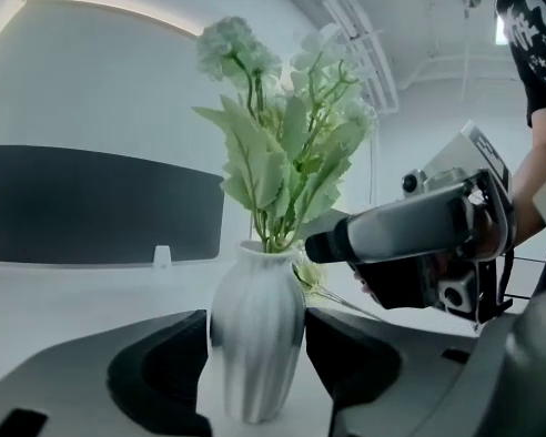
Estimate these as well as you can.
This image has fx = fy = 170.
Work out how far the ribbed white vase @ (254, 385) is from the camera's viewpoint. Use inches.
The camera sees the ribbed white vase @ (254, 385) at a depth of 2.5 inches.
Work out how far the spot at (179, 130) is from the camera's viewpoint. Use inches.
The camera sees the spot at (179, 130) at a depth of 20.0 inches.
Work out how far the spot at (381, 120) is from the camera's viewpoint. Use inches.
The camera sees the spot at (381, 120) at a depth of 90.5 inches.
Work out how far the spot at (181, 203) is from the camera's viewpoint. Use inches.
The camera sees the spot at (181, 203) at a depth of 14.6 inches.
